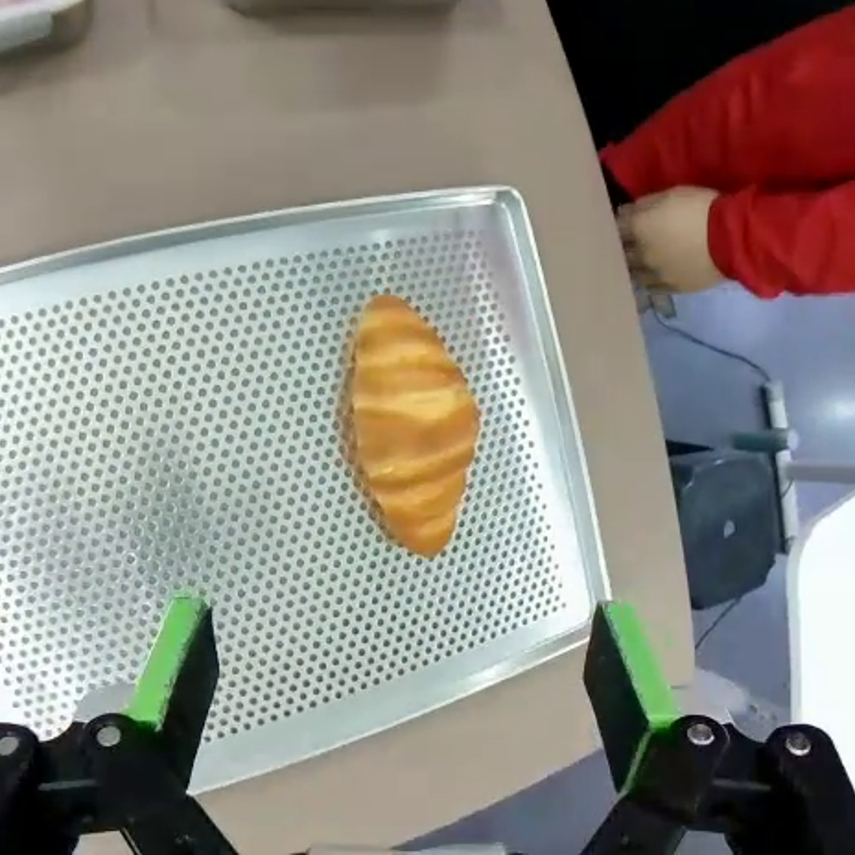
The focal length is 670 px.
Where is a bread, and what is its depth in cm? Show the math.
Pixel: (413, 408)
Opposite edges: (414, 312), (414, 551)
Size in pixels = 551 − 312 = 239 px
Actual size ≈ 13.1 cm
Depth = focal length × actual size / size in pixels = 670 × 13.1 / 239 = 36.7 cm
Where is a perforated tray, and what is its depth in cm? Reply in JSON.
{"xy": [107, 421], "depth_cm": 33.1}
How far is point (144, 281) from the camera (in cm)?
33.8
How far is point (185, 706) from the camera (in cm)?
11.0
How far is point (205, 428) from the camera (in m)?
0.349
